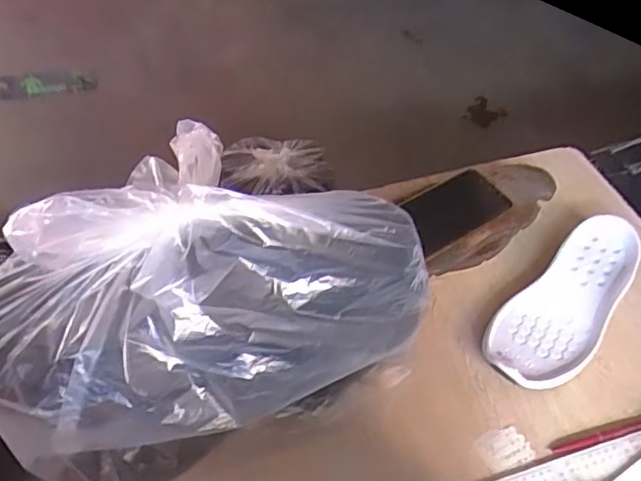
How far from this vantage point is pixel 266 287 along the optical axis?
0.363m

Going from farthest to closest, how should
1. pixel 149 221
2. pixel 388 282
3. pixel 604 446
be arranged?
pixel 604 446 > pixel 388 282 > pixel 149 221

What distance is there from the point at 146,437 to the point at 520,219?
1.615ft

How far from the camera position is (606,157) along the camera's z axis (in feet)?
3.138

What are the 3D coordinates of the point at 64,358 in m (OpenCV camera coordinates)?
(-0.153, 0.071, 0.327)

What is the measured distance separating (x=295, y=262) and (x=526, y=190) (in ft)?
1.454

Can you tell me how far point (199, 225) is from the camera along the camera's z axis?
0.329 metres

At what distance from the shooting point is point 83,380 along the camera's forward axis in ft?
1.070

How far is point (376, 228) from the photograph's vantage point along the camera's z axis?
38.1cm

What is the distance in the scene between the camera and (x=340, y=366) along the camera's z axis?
36.6cm

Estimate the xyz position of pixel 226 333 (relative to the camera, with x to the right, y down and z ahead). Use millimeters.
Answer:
(-53, 53, 314)

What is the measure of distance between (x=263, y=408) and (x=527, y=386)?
0.311 m

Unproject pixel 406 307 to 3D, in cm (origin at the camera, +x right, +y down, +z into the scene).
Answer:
(6.2, 4.9, 40.5)

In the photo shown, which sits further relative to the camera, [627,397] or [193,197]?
[627,397]

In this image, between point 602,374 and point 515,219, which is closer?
point 602,374

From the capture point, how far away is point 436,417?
55.3cm

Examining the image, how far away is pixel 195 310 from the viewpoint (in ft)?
1.009

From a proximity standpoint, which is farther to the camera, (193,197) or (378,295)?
(378,295)

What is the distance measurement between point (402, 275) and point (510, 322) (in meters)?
0.283

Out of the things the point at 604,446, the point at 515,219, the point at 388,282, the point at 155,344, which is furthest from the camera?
the point at 515,219

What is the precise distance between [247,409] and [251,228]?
12.3 cm

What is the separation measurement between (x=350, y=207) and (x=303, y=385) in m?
0.123

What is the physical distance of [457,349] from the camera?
61.0 centimetres
